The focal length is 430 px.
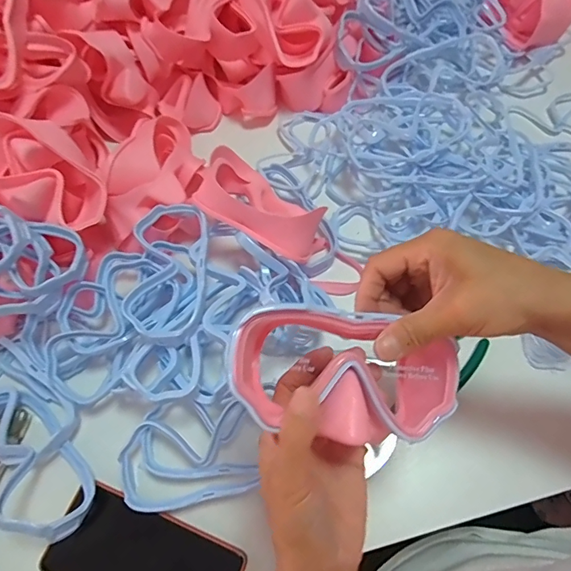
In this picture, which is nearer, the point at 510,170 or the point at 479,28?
the point at 510,170

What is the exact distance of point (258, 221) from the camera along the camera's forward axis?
0.433 meters

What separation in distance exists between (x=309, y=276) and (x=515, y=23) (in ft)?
1.756

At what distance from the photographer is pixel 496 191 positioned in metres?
0.488

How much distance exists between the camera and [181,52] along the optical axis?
57.3cm

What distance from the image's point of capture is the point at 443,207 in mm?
490

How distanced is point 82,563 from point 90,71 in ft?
1.715

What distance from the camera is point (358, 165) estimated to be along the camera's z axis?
500 mm

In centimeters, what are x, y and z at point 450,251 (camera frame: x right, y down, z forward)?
(9.8, -2.0, 25.7)

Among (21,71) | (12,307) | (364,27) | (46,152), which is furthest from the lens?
(364,27)

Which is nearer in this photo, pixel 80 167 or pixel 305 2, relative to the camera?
pixel 80 167

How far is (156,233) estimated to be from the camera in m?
0.473

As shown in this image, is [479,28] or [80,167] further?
[479,28]

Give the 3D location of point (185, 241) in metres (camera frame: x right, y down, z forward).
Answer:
(-0.116, -0.050, 0.502)

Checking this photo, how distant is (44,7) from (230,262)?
1.215 ft

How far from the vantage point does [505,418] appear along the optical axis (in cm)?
41.8

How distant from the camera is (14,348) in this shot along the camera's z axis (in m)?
0.440

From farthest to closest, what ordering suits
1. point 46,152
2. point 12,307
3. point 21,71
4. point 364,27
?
1. point 364,27
2. point 21,71
3. point 46,152
4. point 12,307

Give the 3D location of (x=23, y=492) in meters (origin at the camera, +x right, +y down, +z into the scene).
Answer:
(-0.246, 0.193, 0.405)

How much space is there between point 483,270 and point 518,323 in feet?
0.118

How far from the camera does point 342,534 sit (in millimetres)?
262

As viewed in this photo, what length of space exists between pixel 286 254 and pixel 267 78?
0.275 metres

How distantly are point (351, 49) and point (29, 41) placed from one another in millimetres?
390
